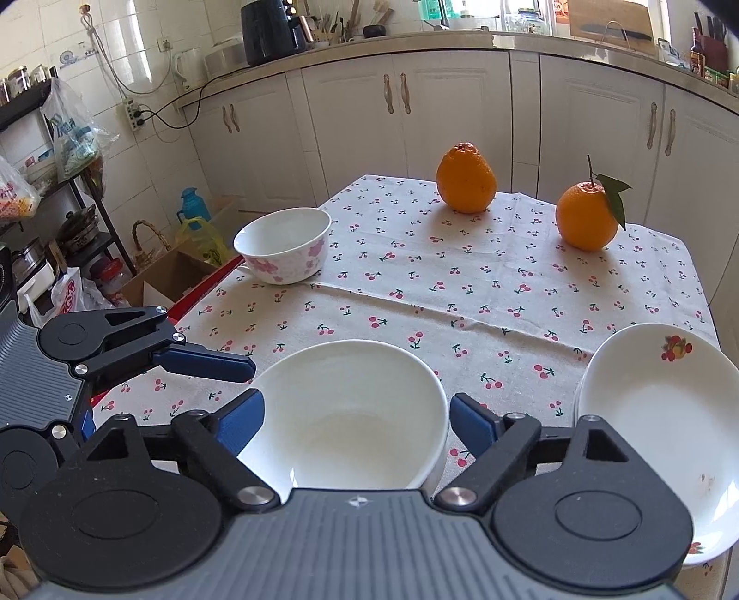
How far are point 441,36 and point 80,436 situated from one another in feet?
3.62

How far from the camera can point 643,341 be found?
0.642ft

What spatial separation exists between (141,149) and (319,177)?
3.179 feet

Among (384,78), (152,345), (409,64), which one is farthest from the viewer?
(384,78)

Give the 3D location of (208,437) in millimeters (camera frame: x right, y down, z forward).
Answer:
(-38, 31, 79)

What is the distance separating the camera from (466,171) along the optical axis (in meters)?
0.39

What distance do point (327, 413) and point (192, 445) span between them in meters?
0.11

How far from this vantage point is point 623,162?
70.1 centimetres

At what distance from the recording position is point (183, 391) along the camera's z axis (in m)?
0.28

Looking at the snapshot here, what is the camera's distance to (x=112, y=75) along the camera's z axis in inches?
40.40

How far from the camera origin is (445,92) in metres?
0.87

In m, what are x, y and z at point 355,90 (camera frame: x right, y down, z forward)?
(-0.008, -0.785, 1.007)

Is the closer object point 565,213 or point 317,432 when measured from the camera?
point 317,432

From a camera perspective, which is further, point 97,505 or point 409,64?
point 409,64

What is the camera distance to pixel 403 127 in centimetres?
103.1

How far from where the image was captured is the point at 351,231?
0.44m

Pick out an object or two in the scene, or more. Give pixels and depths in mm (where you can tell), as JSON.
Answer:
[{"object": "flowered bowl", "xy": [283, 252]}, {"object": "plates", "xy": [645, 405], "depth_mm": 192}]

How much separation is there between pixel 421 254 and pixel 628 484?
0.35m
